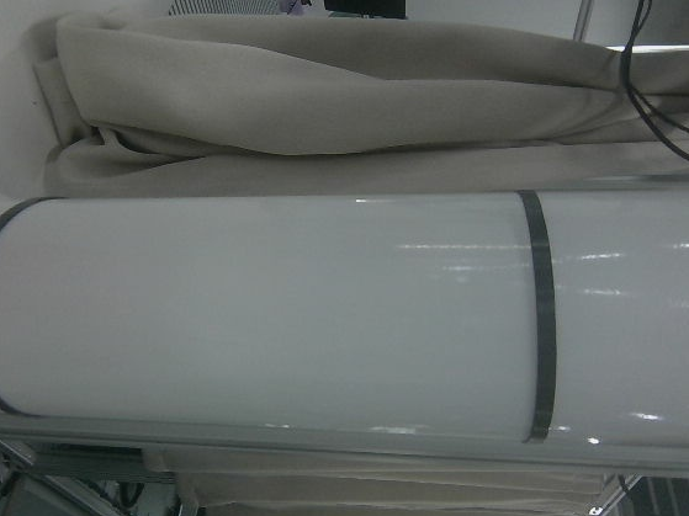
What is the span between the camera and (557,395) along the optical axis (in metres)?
0.240

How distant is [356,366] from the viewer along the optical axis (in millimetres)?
250

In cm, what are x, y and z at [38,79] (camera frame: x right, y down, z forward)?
(-33.2, -19.4, 60.4)

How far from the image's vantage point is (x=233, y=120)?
58.6 centimetres

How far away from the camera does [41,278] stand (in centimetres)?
26.3

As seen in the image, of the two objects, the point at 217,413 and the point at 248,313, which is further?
the point at 217,413

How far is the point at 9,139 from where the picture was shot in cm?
56.3

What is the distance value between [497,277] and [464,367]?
1.60 inches

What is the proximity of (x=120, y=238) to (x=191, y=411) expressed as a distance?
9.1 centimetres

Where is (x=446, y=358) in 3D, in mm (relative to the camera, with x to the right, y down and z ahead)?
(43, 43, 244)

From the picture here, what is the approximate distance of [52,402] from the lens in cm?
28.0

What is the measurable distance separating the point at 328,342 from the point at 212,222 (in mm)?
84

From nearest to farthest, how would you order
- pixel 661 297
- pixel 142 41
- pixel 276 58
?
1. pixel 661 297
2. pixel 142 41
3. pixel 276 58

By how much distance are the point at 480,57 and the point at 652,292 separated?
478 millimetres

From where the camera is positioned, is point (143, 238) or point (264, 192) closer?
point (143, 238)

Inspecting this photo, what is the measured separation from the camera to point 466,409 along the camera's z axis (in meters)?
0.253

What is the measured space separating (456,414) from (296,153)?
1.347ft

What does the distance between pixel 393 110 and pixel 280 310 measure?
398 mm

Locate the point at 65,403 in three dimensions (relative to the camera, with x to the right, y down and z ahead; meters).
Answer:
(-0.138, 0.072, 0.281)

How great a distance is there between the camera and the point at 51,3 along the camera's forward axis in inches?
24.56

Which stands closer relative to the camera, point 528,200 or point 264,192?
point 528,200

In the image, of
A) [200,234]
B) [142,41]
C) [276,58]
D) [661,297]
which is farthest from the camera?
[276,58]

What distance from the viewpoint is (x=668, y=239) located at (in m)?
0.243
